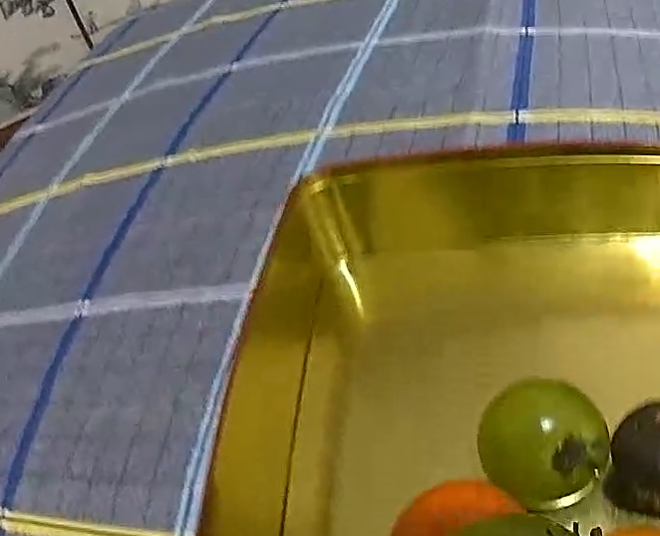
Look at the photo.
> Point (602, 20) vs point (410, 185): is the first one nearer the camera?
No.
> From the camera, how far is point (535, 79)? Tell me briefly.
Depth: 31.7cm.
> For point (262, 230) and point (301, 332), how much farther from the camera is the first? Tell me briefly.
7.2cm, approximately.
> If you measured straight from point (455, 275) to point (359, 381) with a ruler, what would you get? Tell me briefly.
Around 5.5cm.
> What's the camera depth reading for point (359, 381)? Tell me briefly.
Approximately 21.0cm.
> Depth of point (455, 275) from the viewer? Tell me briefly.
The camera is 22.8cm from point (455, 275).
